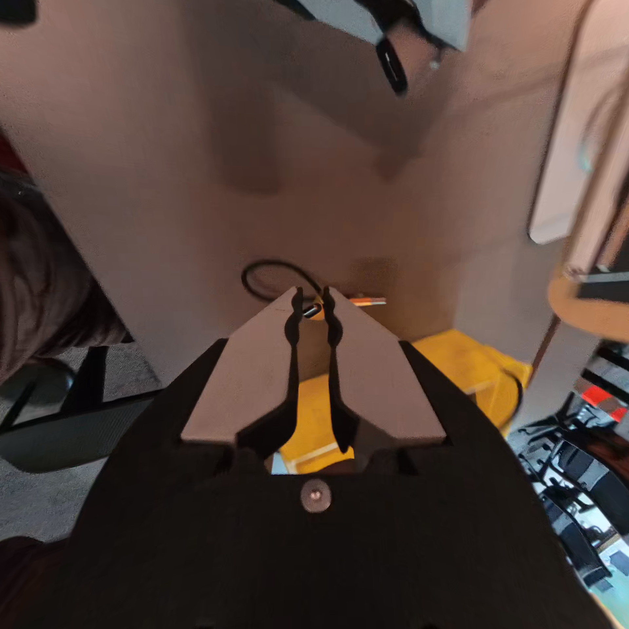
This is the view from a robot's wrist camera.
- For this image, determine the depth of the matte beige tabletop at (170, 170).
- Around 0.195 m
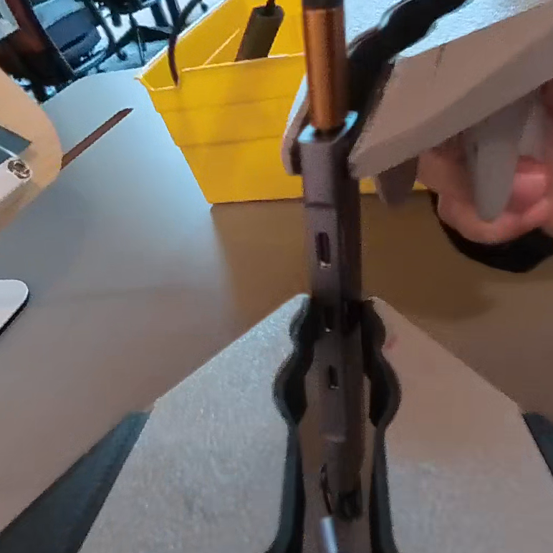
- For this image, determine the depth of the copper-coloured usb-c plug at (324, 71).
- Around 0.115 m
